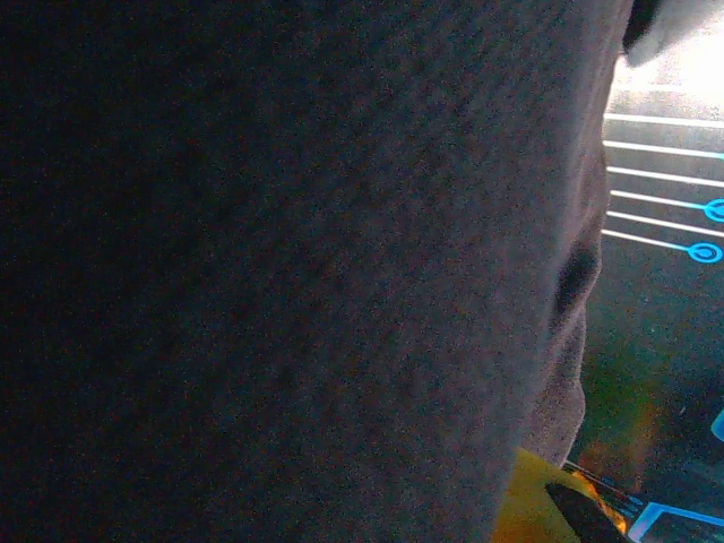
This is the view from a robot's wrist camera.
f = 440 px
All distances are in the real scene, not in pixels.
The distance separating the point at (651, 345) and the point at (619, 210) is roughly 15 centimetres.
In this photo, of the point at (675, 104) and the point at (583, 442), the one closer to the camera is the point at (675, 104).
distance from the point at (695, 509) to the point at (583, 442) is roughly 14 centimetres
The distance between the lens and the point at (651, 345) is 37 centimetres.
A straight line from the point at (604, 285) to the point at (675, 104) would be 16 centimetres long.
The range from the camera to the point at (604, 285) is 35 centimetres.
